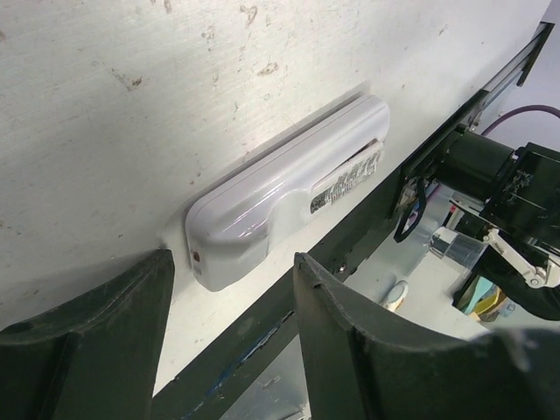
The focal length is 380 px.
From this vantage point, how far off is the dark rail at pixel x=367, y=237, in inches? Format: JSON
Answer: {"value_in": 15.3}
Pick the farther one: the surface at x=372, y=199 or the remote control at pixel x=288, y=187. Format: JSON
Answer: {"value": "surface at x=372, y=199"}
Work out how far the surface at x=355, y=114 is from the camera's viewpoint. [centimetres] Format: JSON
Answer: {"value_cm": 18.9}
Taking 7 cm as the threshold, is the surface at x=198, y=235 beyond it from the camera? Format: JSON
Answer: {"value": true}
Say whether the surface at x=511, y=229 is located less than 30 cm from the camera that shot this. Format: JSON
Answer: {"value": false}
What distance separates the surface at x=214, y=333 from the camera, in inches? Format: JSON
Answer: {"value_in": 8.9}
